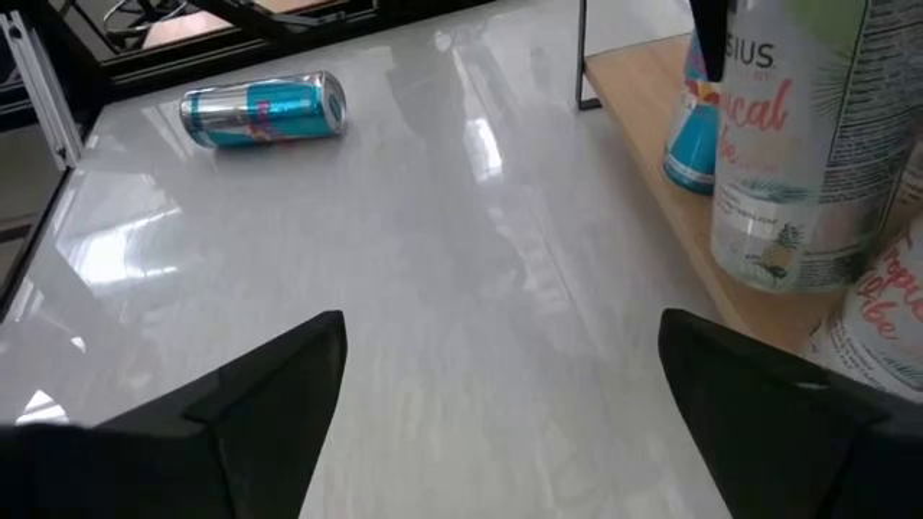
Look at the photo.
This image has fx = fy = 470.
| gripper-frame in-plane fingertip move to the wooden board seen at column 632, row 72 (meters) | right: 0.116, up: 0.064 |
| required lateral move for the white can seen at column 867, row 339 | right |
| fingertips to the white can seen at column 867, row 339 along approach axis (meters) | 0.040 |
| the wooden board seen at column 632, row 72 depth along approach from the gripper tips (meters) | 0.268 |
